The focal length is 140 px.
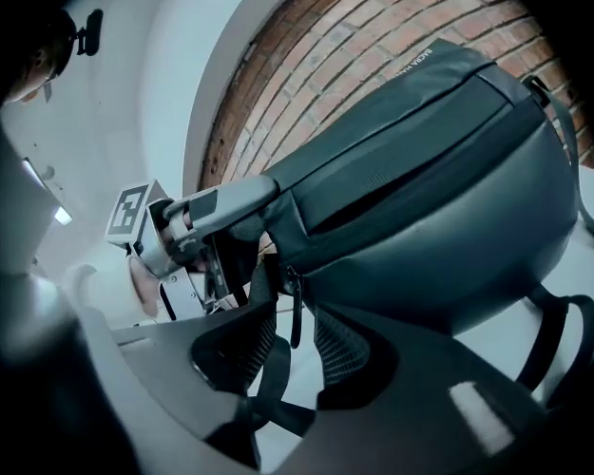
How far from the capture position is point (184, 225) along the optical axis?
10.3 cm

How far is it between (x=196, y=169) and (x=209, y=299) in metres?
0.78

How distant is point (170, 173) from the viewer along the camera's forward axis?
59.1cm

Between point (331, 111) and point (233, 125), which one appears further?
point (233, 125)

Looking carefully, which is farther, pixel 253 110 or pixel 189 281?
pixel 253 110

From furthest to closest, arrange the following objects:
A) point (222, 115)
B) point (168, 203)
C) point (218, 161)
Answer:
point (218, 161), point (222, 115), point (168, 203)

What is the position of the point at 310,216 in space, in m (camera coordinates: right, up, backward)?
(0.011, 0.017, -0.114)

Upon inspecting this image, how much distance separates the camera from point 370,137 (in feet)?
0.28

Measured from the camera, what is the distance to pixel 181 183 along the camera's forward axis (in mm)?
618

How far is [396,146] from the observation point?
74 mm

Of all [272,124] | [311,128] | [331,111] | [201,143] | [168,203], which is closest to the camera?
[168,203]

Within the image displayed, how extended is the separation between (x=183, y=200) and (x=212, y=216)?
0.03 metres

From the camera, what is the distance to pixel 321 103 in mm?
267

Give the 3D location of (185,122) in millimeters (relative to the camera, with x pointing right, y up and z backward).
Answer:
(-411, 421, -359)

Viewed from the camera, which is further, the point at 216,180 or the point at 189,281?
the point at 216,180

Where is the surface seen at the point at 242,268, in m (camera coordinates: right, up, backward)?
(-0.064, -0.037, -0.162)

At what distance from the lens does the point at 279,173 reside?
14.7 centimetres

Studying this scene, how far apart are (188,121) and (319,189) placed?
1.979 feet

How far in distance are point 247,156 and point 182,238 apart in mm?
491

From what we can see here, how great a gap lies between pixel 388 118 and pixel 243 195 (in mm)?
131

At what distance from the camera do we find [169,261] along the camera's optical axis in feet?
0.33

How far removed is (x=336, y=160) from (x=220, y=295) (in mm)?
172

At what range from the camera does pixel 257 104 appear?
34.7 cm
